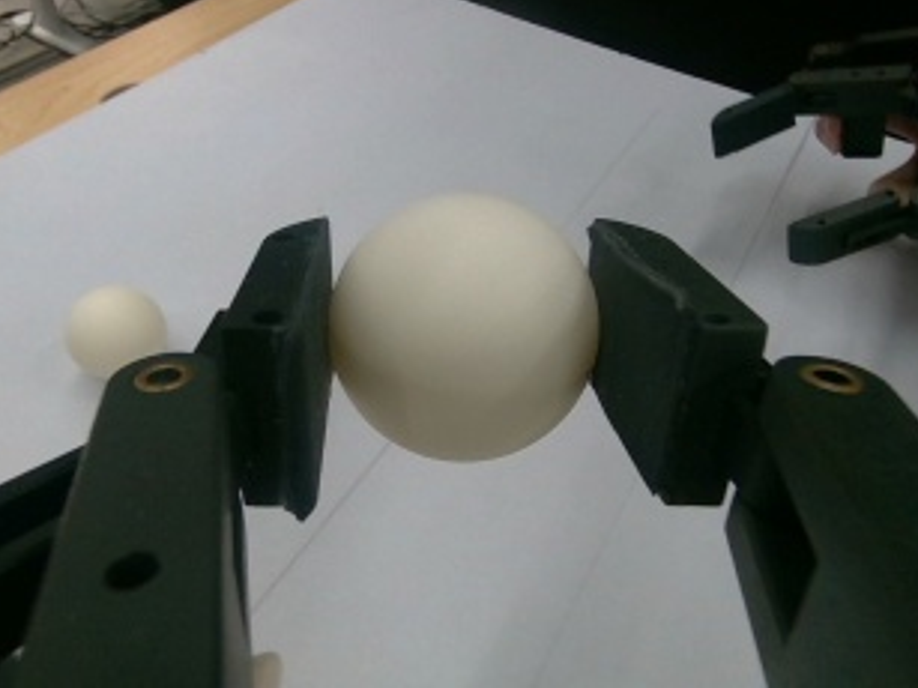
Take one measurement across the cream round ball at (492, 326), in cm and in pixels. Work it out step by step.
True size ≈ 4.3 cm
Edges: (333, 326), (596, 326)
Size in the image = 596 - 333 = 263 px
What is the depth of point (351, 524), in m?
0.247
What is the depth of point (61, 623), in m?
0.047
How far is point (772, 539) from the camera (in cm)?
7.6
